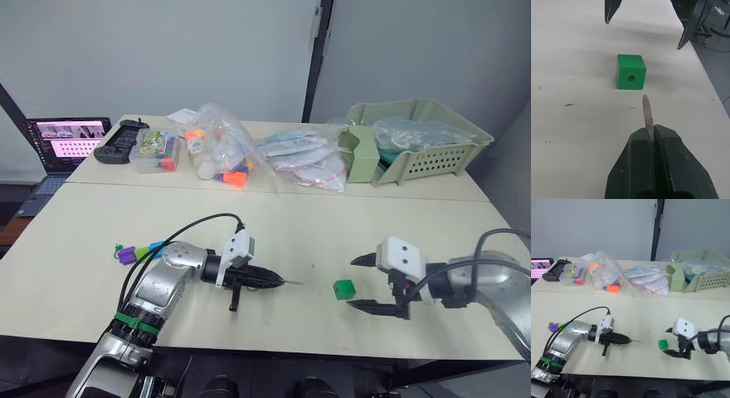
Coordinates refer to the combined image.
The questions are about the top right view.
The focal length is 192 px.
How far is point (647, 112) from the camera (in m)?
0.110
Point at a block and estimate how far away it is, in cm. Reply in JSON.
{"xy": [631, 72], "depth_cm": 19.9}
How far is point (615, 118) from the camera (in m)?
0.178
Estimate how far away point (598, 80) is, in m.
0.220
